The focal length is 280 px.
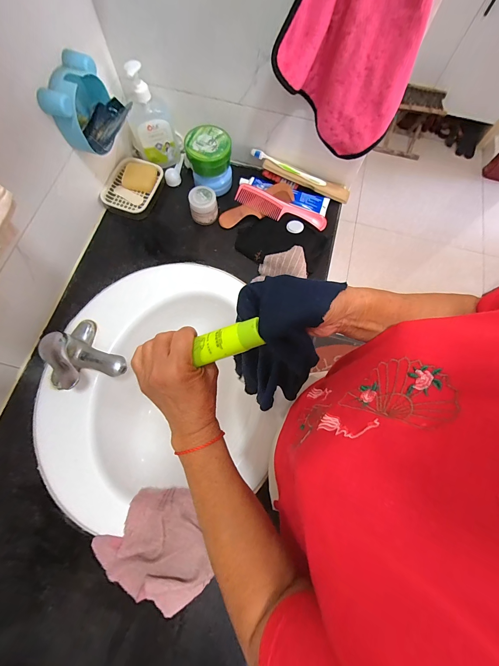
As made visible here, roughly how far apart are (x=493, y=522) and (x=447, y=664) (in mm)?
66

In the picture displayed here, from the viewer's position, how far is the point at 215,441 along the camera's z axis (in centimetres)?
30.8

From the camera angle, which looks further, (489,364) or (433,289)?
(433,289)

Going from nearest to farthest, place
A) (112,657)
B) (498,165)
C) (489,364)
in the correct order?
(489,364), (112,657), (498,165)

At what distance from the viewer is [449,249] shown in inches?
62.63

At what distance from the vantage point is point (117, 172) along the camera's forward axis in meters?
0.632

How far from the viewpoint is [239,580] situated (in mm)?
264

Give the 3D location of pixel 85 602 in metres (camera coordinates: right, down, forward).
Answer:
(-0.244, 0.401, 0.422)

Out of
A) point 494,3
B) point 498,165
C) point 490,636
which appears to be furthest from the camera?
point 498,165

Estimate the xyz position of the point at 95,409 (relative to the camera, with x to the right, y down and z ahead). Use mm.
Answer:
(-276, 137, 507)

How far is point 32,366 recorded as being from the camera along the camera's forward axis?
0.528m

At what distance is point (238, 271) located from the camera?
0.604 metres

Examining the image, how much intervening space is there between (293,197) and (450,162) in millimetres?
1877

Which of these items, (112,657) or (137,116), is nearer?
(112,657)

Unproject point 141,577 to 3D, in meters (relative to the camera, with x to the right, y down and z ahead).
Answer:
(-0.164, 0.371, 0.431)

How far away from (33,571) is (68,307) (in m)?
0.438

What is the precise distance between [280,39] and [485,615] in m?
0.631

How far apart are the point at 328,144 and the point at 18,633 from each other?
0.955 metres

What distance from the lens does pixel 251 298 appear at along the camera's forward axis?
29.4 centimetres

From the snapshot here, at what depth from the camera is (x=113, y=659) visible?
403 millimetres

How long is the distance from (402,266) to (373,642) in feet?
5.596

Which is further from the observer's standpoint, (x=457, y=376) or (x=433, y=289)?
(x=433, y=289)

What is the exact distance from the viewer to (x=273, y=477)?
1.370 ft
